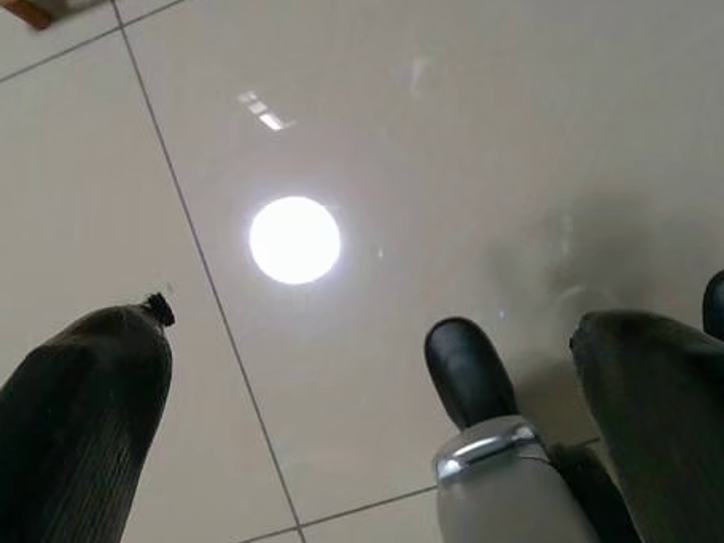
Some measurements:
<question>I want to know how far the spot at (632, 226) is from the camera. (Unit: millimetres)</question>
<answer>662 mm</answer>
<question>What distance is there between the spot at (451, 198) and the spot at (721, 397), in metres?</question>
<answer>0.616 m</answer>
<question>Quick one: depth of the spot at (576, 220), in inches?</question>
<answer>26.3 in</answer>
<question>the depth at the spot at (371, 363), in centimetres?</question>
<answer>68.3 cm</answer>
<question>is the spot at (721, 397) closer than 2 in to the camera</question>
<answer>Nope</answer>
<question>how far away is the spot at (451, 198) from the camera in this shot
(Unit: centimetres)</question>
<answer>67.8 cm</answer>
